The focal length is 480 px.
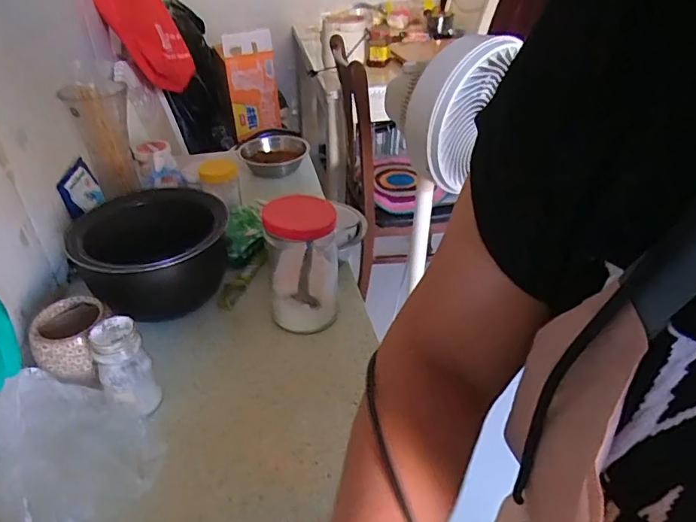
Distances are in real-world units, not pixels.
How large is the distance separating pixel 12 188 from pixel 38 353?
0.249 metres

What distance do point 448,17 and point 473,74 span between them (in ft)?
5.346

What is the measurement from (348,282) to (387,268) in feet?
4.000

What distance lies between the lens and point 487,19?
2277 millimetres

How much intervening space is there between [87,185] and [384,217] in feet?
3.238

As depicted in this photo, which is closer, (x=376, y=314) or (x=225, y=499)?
(x=225, y=499)

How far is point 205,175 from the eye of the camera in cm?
88.1

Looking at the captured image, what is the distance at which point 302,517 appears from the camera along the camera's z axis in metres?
0.477

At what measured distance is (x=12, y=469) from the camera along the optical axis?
450 millimetres

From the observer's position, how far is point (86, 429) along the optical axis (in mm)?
507

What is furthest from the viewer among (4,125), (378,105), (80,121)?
(378,105)

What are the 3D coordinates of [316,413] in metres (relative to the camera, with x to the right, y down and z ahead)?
(-0.039, 0.183, 0.582)

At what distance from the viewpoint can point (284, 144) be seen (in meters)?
1.172

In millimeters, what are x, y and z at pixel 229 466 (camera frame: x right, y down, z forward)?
(-129, 224, 517)

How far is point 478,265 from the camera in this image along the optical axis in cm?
28.3

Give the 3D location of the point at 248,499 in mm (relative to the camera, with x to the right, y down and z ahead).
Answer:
(-103, 246, 492)

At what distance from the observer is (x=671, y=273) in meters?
0.196

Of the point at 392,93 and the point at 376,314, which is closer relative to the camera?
the point at 392,93

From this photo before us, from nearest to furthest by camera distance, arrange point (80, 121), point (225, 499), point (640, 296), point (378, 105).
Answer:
point (640, 296) → point (225, 499) → point (80, 121) → point (378, 105)

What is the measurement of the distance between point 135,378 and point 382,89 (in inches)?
57.66

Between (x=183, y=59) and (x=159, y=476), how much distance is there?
124.1 centimetres

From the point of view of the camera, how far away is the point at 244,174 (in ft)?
3.427

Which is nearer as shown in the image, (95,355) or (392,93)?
(95,355)
